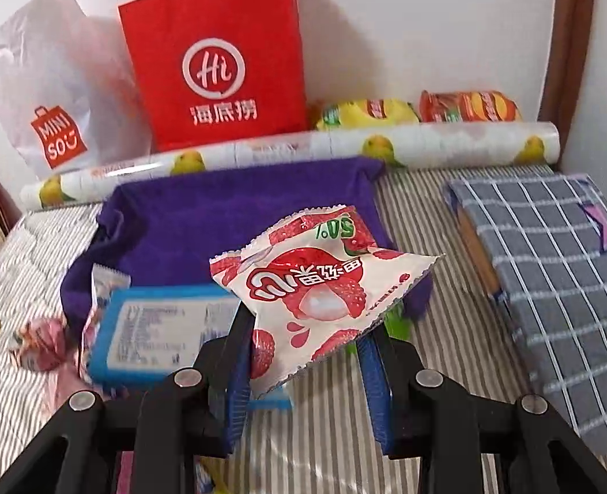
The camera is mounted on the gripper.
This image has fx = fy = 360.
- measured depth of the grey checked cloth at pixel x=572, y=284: 11 in
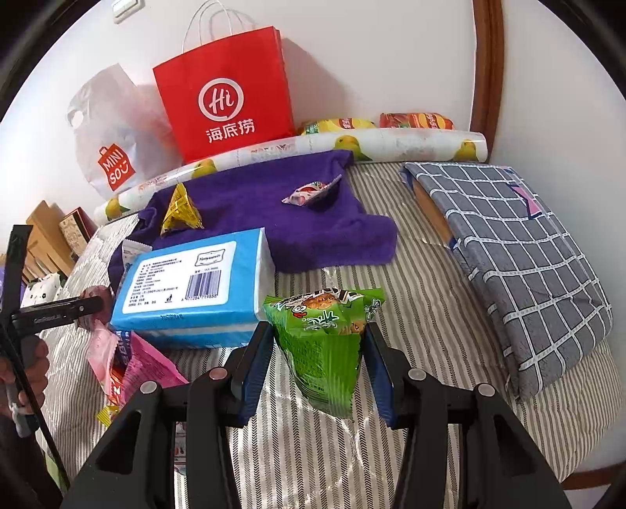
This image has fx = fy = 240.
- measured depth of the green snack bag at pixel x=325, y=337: 4 in
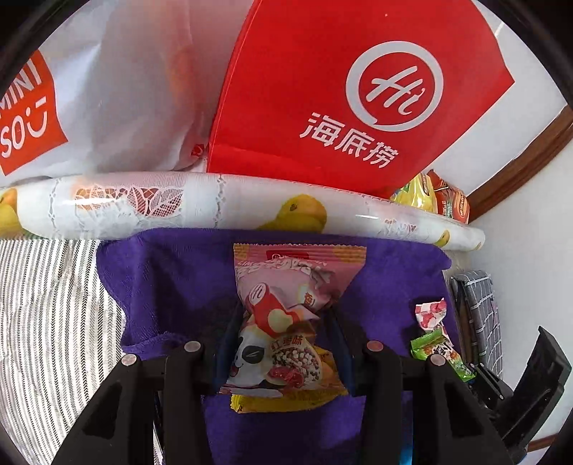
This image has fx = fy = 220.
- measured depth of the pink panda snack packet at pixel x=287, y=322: 3 in
